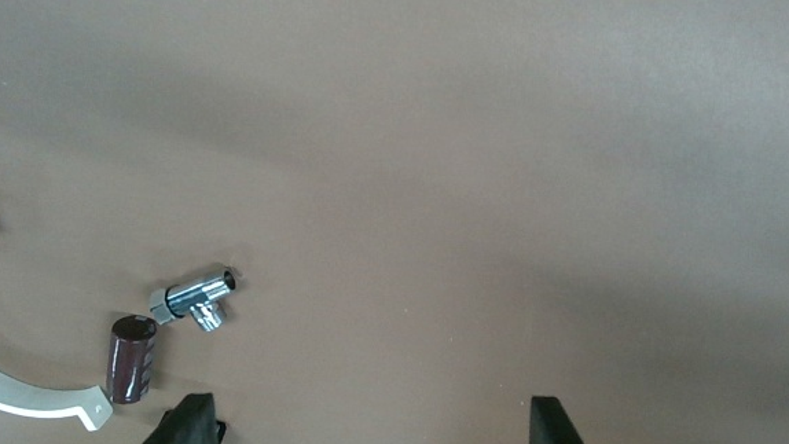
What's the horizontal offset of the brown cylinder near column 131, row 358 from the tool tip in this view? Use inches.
My estimate is 7.3 in left.
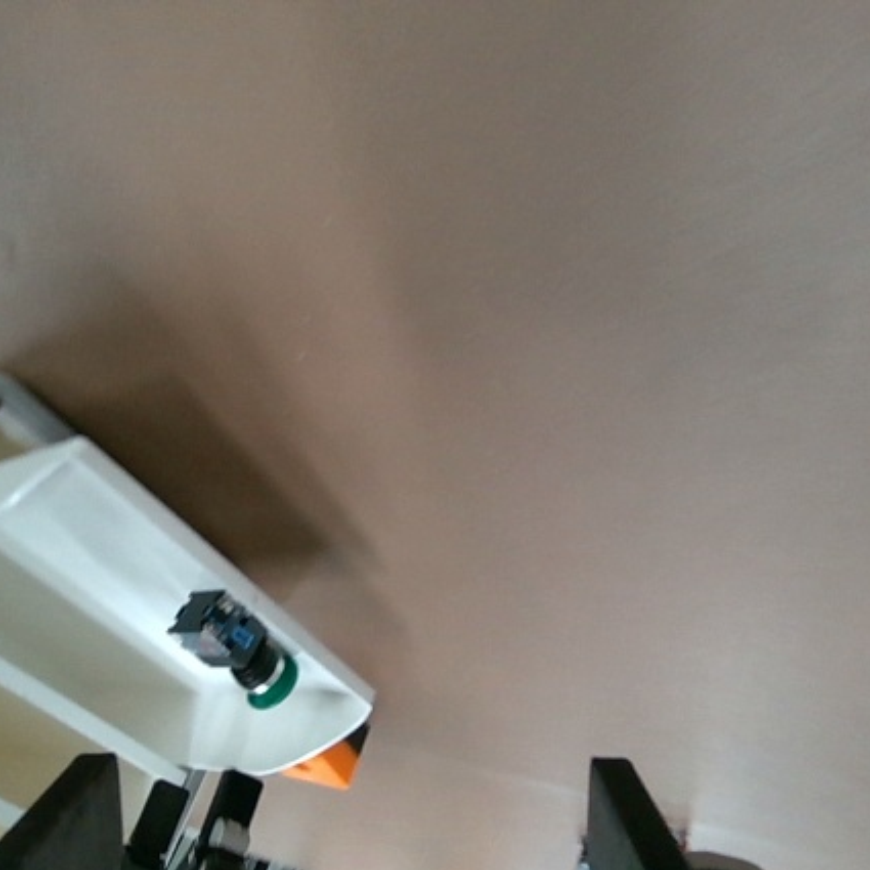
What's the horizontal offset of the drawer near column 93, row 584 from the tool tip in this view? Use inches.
My estimate is 7.8 in left.
